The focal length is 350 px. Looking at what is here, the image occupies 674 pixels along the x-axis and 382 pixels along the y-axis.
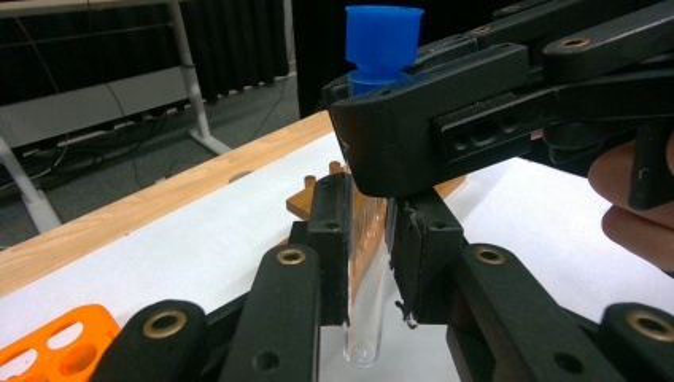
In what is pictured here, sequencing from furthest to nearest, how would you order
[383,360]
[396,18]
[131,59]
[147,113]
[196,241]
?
[147,113], [131,59], [196,241], [383,360], [396,18]

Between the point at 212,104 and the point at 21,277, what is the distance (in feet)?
7.011

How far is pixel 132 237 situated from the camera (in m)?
0.330

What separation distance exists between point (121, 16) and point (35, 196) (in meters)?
0.929

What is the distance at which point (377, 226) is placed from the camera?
0.266 feet

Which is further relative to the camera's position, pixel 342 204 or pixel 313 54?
pixel 313 54

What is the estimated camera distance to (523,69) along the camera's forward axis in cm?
7.1

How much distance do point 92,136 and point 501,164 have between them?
2.110m

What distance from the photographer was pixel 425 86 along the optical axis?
2.69 inches

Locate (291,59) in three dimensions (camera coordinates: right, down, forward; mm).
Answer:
(-356, -1033, 2697)

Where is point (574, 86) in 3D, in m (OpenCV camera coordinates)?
(0.047, -0.021, 0.068)

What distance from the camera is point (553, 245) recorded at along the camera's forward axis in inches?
12.57

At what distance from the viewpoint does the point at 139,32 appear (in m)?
1.743

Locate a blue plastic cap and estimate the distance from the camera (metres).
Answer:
(382, 38), 0.068 metres

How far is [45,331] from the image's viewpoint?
0.647ft

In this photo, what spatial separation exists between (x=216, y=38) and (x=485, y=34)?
2.345 meters

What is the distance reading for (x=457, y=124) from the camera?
0.070 meters

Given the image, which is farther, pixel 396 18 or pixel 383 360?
pixel 383 360
